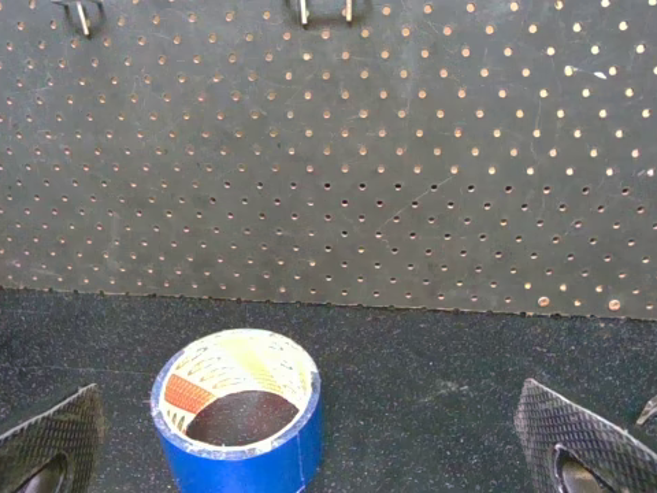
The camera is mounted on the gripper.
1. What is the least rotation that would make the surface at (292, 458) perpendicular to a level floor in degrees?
2°
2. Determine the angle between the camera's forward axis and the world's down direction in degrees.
60°
